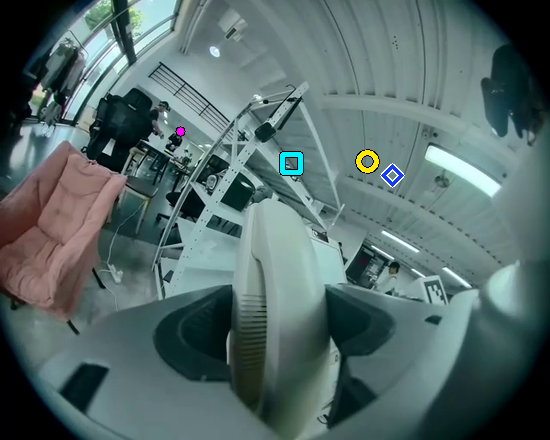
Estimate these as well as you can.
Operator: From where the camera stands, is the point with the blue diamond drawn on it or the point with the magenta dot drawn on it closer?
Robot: point with the blue diamond drawn on it
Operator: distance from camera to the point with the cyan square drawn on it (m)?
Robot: 1.66
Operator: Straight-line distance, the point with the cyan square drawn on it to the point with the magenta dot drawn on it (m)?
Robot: 4.28
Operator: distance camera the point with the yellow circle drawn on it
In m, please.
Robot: 1.95
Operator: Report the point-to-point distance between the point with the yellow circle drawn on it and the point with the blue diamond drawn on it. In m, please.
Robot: 0.52
